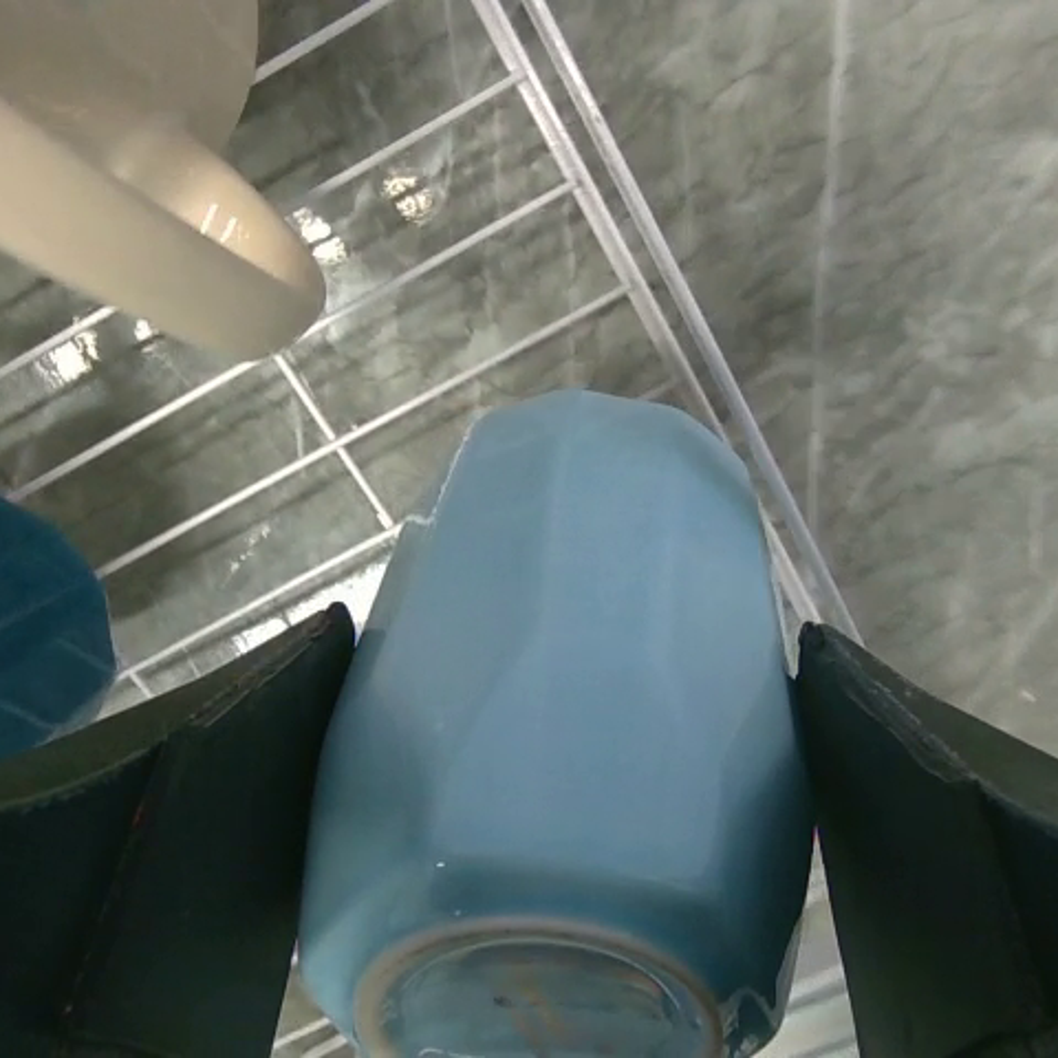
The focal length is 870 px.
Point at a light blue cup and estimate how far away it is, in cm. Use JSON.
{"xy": [560, 838], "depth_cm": 9.9}
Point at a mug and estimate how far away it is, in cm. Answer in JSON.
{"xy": [16, 111], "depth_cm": 10.6}
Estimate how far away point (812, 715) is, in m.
0.130
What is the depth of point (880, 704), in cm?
10.4
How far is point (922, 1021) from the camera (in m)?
0.085
